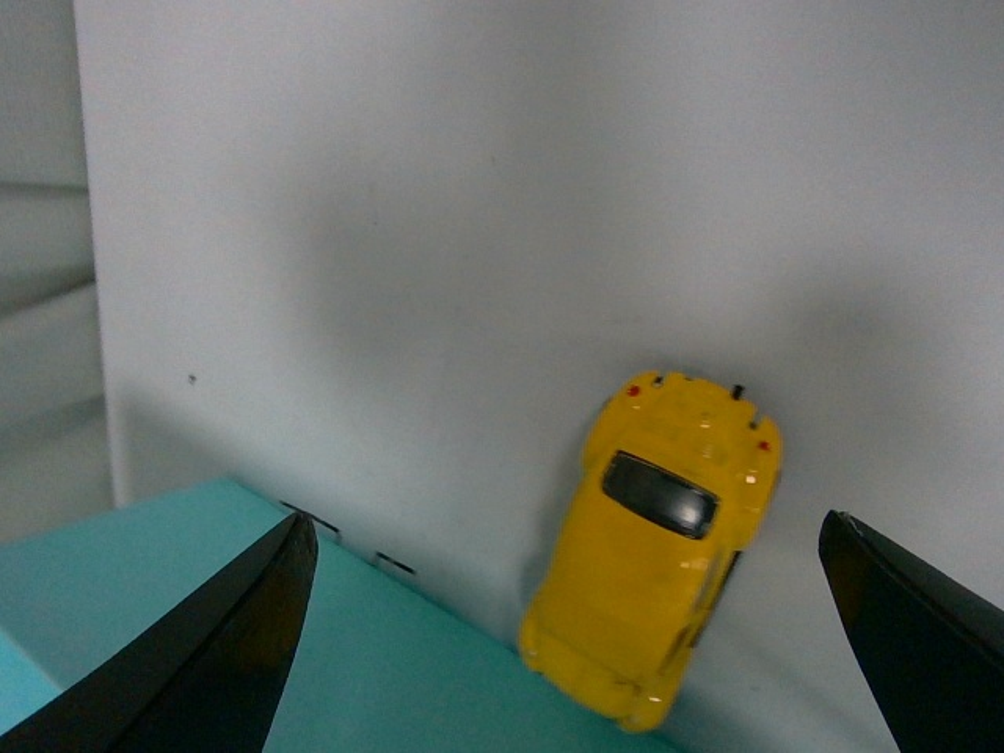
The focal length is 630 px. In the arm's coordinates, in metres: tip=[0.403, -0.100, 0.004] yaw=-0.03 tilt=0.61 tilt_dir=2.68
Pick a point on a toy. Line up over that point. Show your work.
Toy: pixel (681, 455)
Where the gripper would land: (660, 427)
Gap right in the image ≈ 0.006 m
Gap up in the image ≈ -0.005 m
Image right, in the arm's axes = (cos(yaw), sin(yaw)) = (cos(-0.03), sin(-0.03)) = (1.000, -0.030)
Image up, in the arm's axes = (-sin(yaw), cos(yaw)) = (0.030, 1.000)
Move = gap right * image right + gap up * image up = 0.006 * (1.000, -0.030) + (-0.005) * (0.030, 1.000) = (0.006, -0.005) m
Goal = tip + move = (0.403, -0.100) + (0.006, -0.005) = (0.409, -0.105) m
Distance to move = sqrt(0.006^2 + (-0.005)^2) = 0.008 m
Already lined up (within 0.02 m)? 0.008 < 0.02, so yes
